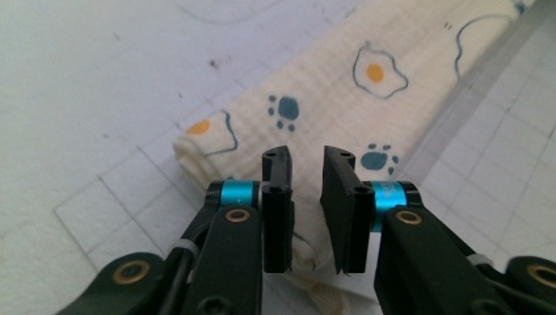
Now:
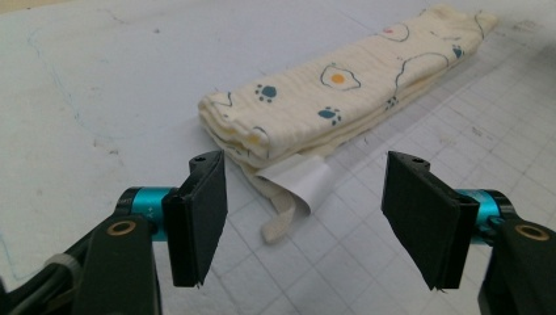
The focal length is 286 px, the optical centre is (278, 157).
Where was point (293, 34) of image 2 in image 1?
out of view
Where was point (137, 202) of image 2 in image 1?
on the gripper
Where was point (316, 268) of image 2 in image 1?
hidden
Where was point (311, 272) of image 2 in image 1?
hidden
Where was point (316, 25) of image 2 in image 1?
out of view
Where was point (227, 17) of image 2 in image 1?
out of view
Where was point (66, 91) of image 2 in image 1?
out of view
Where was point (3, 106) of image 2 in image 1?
out of view
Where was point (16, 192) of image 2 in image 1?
out of view
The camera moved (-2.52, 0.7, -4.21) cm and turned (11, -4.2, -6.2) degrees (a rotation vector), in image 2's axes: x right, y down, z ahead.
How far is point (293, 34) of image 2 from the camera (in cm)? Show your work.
In image 1: out of view, so can't triangulate
Depth by eye ≈ 28.3 cm
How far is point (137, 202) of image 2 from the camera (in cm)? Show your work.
In image 1: it moves with the camera, so can't triangulate
Depth by eye ≈ 7.7 cm
